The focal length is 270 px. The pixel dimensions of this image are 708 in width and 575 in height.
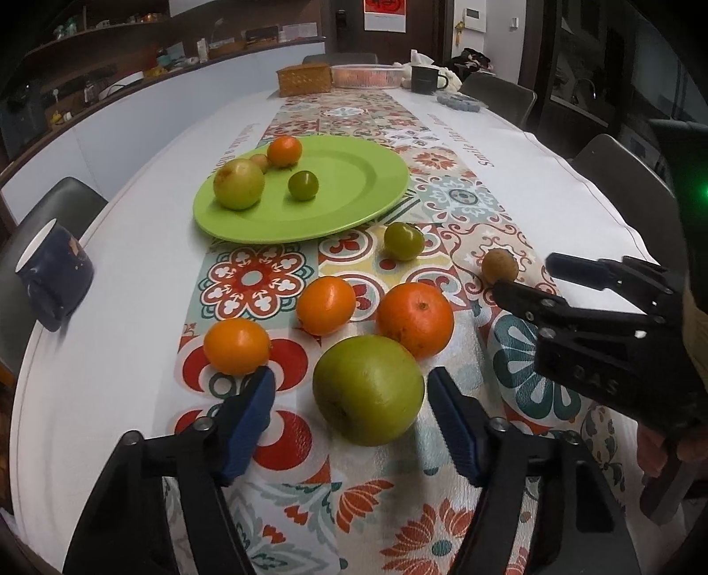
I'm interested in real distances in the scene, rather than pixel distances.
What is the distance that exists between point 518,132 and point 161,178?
0.731 meters

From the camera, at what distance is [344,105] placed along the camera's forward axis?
51.6cm

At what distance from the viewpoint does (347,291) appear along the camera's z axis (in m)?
0.152

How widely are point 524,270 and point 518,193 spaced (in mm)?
144

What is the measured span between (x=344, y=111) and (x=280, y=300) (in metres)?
0.495

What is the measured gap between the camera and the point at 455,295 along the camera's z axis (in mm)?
177

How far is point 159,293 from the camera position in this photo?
7.37 inches

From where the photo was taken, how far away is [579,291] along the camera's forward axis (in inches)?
6.97

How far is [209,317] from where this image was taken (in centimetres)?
17.2

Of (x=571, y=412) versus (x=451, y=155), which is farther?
(x=451, y=155)

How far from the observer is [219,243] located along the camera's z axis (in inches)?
8.62

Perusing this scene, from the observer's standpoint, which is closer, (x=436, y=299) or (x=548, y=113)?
(x=436, y=299)

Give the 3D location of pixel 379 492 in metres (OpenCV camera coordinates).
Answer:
(0.014, 0.093, 0.108)

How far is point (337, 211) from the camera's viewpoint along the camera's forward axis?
217 mm

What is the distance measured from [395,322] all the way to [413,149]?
0.305 meters

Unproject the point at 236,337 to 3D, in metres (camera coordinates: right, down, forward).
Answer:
(-0.059, 0.019, 0.131)

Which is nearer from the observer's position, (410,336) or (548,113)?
(410,336)

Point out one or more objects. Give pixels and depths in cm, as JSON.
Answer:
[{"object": "green apple", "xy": [368, 389], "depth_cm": 9.7}]
